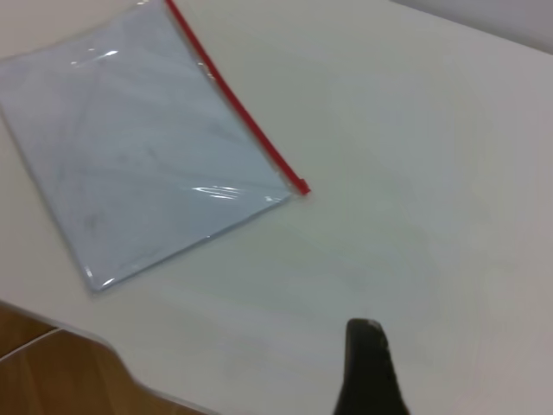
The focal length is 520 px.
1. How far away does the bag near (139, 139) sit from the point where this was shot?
Approximately 22.0 inches.
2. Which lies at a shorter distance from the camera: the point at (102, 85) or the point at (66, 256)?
The point at (66, 256).
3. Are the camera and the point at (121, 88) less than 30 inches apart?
Yes.
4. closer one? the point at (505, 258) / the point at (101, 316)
The point at (101, 316).
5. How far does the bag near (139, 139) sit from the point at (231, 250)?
Approximately 6.3 inches.
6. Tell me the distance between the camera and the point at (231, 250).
Approximately 20.0 inches.
